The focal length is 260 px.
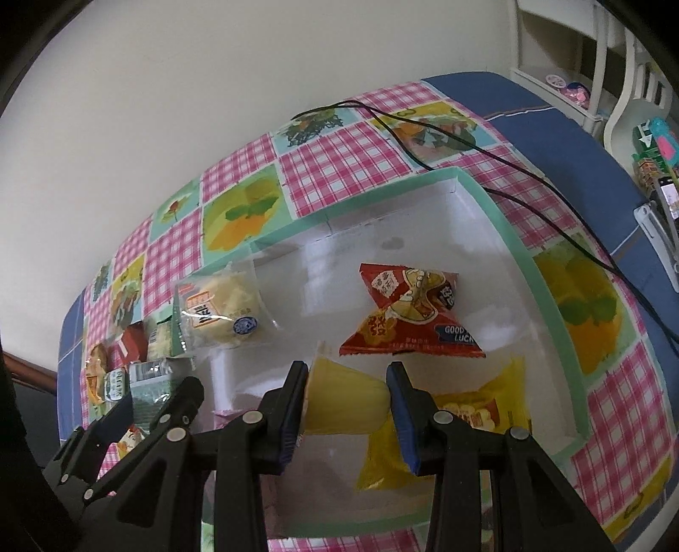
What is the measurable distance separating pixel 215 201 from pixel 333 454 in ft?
1.058

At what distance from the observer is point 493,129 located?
0.748ft

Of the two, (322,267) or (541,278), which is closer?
(541,278)

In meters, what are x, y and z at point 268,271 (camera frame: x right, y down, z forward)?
(-0.069, -0.026, 0.232)

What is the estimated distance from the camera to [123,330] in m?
0.281

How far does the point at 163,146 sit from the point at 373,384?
441 mm

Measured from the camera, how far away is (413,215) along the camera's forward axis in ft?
0.693

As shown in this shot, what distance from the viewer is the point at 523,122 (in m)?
0.226

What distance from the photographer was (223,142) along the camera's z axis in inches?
12.69

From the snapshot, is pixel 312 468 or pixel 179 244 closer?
pixel 312 468

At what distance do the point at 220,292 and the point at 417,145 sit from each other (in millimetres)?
244

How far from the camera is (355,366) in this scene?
0.592 ft

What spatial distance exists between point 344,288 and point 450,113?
0.272m

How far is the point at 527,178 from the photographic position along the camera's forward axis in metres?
0.196

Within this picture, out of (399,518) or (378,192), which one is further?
(378,192)

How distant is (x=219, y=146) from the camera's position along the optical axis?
326 mm

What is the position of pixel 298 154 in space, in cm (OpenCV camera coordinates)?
(-5.7, -18.0, 28.6)

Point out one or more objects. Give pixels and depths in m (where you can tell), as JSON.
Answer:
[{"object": "yellow jelly cup", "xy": [346, 404], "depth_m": 0.097}, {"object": "yellow packet", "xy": [480, 412], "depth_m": 0.110}, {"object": "black cable", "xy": [488, 153]}, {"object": "box floor", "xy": [416, 238], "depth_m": 0.203}, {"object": "red triangular packet", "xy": [408, 314], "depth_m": 0.129}]
